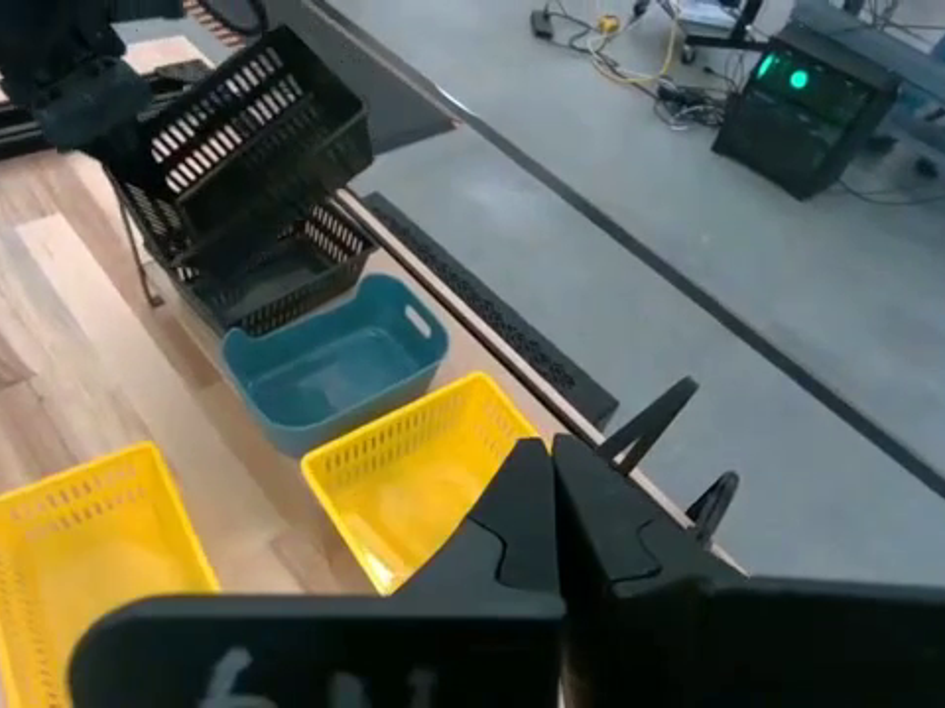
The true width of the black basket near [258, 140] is 10.8 cm.
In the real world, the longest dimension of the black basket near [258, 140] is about 16.9 cm.
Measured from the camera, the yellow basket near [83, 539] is 44.9 cm away.
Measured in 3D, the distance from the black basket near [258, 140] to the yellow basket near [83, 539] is 30.9 cm.
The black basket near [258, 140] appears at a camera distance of 44.3 cm.
